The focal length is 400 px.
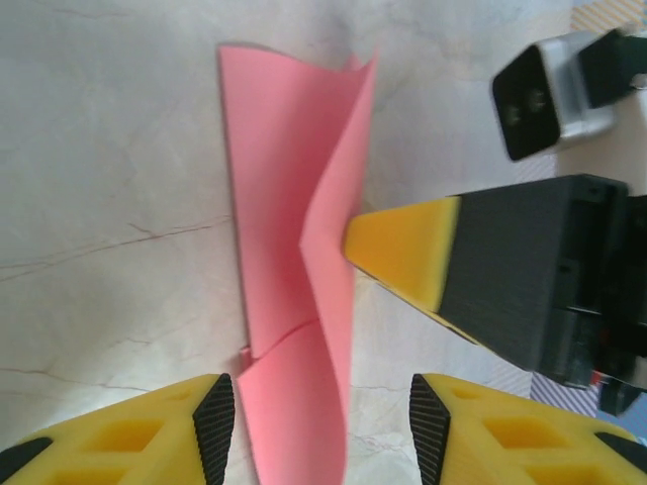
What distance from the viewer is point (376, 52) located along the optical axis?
162mm

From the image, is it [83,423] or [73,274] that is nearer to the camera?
[83,423]

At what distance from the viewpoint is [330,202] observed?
13.0 centimetres

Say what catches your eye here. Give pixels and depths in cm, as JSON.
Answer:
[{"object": "paper", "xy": [293, 202], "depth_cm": 14.5}]

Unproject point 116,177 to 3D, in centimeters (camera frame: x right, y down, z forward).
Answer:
(-5.0, -1.6, 9.7)

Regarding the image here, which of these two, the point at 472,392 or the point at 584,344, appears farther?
the point at 584,344

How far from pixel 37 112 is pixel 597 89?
0.173m

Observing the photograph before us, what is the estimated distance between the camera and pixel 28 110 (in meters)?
0.082

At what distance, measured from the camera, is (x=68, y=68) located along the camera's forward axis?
0.087m

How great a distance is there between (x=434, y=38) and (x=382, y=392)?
7.85 inches

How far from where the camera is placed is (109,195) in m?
0.097

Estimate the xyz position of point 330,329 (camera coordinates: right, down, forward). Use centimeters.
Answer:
(0.4, 3.0, 13.8)

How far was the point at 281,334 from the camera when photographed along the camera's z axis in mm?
145

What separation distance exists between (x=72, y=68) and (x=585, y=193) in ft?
0.469

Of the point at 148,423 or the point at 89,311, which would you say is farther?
the point at 89,311

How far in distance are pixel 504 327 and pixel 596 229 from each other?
0.148 ft

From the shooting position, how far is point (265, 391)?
0.141 m

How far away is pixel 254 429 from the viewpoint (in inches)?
5.47
